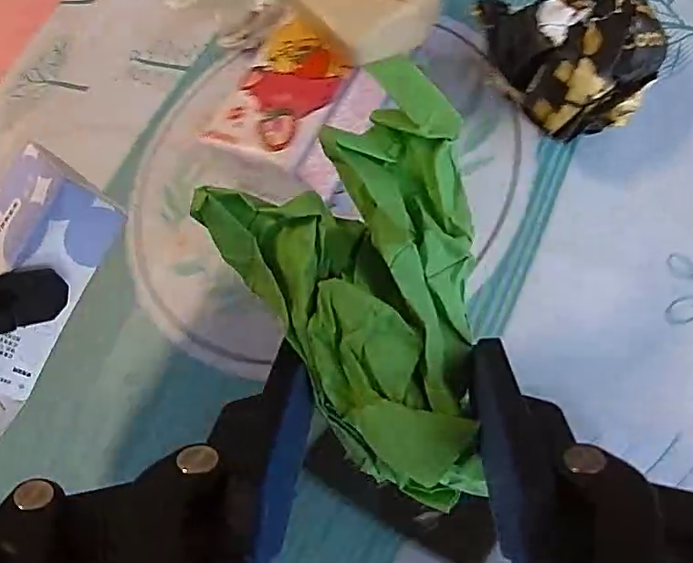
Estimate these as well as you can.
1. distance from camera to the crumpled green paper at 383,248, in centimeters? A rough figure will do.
11
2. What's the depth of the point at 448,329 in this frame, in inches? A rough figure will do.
5
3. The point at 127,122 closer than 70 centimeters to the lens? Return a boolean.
True
